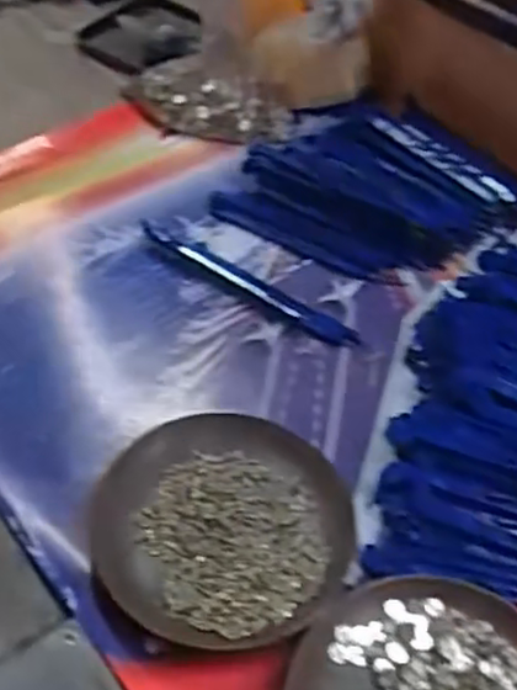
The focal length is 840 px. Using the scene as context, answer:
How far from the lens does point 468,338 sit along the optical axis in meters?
0.457

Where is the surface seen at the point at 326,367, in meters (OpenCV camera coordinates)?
(0.038, 0.012, 0.470)

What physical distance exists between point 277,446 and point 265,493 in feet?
0.086

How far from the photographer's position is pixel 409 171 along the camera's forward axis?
55.3 cm

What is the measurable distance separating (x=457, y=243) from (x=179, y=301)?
179 millimetres

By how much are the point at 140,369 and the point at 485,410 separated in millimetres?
185

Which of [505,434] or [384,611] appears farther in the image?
[505,434]

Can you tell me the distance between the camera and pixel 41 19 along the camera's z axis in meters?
0.718

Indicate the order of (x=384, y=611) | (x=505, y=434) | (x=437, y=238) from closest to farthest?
(x=384, y=611), (x=505, y=434), (x=437, y=238)

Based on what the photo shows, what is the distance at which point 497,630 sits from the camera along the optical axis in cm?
36.1

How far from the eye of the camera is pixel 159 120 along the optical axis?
0.623m

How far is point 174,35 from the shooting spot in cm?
67.9

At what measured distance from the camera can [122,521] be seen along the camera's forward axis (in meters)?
0.396

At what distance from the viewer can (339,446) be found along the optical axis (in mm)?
432

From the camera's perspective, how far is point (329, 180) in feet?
1.815

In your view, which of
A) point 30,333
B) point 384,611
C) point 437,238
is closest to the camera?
point 384,611

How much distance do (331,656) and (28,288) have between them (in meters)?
0.277

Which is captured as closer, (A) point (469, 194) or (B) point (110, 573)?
(B) point (110, 573)

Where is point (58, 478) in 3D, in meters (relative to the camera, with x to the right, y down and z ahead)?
(-0.097, 0.065, 0.413)

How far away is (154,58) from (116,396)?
0.341m

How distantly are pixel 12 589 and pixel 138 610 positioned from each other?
0.206 feet

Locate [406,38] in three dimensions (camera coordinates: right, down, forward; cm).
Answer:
(10.1, -20.9, 56.1)

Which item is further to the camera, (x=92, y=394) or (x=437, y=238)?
(x=437, y=238)
